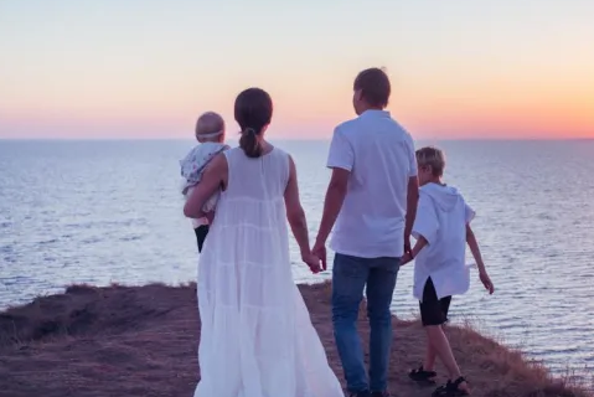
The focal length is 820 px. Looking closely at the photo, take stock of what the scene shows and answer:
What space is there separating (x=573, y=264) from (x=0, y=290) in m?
24.0

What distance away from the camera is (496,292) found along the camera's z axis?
29.1 meters

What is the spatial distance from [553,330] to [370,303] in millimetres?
17814

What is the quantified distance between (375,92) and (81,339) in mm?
6187

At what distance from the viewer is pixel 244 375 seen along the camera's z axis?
18.8ft

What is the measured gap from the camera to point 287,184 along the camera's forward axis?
6.07m

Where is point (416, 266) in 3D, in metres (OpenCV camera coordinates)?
(1.09, 0.62, 7.47)

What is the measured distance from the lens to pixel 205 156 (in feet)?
19.7

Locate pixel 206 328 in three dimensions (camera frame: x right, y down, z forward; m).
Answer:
(-0.66, 0.95, 5.97)

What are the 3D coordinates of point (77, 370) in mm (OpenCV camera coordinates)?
(-2388, 1875, 8945)

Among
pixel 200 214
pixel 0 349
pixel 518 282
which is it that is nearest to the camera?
pixel 200 214

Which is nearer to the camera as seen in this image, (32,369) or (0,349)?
(32,369)

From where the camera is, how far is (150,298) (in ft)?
53.8

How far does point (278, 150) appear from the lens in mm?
6026

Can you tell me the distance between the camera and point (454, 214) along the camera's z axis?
25.5 ft

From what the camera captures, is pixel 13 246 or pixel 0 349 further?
pixel 13 246

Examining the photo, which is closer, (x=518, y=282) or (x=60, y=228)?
(x=518, y=282)

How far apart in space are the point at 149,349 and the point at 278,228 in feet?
15.9

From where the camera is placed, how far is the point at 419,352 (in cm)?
1016

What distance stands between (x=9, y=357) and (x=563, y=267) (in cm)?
2987

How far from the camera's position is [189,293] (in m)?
16.5

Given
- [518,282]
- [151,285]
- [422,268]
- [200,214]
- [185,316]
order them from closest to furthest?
[200,214] < [422,268] < [185,316] < [151,285] < [518,282]

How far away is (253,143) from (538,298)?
24.3m
